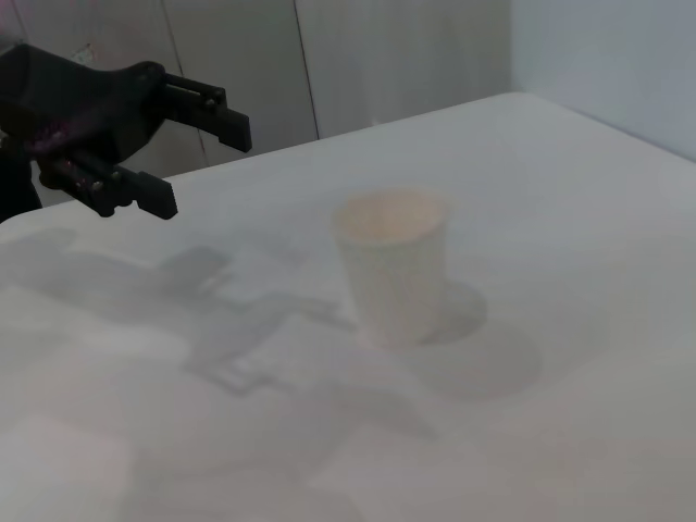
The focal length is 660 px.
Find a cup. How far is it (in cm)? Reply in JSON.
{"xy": [387, 231], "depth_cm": 42.3}
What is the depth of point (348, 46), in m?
1.542
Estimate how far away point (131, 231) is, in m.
0.589
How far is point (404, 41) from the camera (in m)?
1.310
